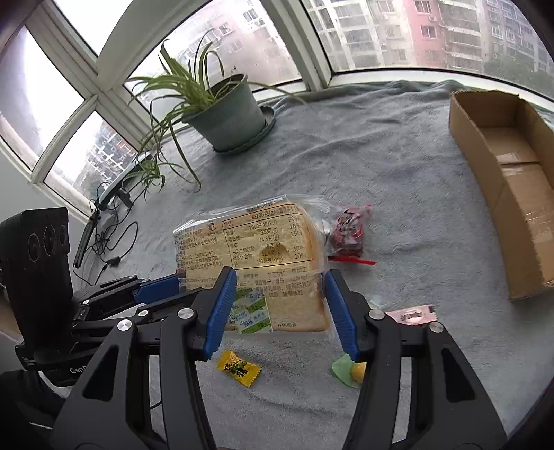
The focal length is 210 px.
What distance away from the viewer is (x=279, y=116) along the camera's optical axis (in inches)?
16.02

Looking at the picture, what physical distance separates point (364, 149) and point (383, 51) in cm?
25.1

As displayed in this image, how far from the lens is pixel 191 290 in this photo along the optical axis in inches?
5.63

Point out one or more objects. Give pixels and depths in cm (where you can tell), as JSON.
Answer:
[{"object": "potted spider plant", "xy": [229, 114], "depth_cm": 32.8}, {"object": "red packet", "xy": [347, 231], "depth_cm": 19.0}, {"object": "open cardboard box", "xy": [512, 194]}, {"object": "green-and-yellow sweet", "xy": [349, 370], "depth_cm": 14.8}, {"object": "pink wrapper", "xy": [412, 315], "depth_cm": 14.6}]

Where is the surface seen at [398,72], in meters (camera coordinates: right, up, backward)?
(0.241, 0.294, -0.301)

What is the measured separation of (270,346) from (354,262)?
0.396 ft

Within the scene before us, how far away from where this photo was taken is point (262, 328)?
12.7 cm

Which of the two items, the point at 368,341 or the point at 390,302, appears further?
the point at 390,302

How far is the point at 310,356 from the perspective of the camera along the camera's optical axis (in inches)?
6.82

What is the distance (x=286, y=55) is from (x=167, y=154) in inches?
18.68

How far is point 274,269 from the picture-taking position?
128 mm

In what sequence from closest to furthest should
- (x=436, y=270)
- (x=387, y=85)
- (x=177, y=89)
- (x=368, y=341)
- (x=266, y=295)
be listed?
(x=368, y=341)
(x=266, y=295)
(x=436, y=270)
(x=177, y=89)
(x=387, y=85)

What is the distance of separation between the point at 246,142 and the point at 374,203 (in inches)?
10.43

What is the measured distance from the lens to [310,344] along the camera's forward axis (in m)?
0.180

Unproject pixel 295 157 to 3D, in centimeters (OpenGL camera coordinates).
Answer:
(2.6, 9.5, -32.0)

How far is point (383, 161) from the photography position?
246 millimetres

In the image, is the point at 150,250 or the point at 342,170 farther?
the point at 150,250

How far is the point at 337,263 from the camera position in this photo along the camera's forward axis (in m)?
0.211
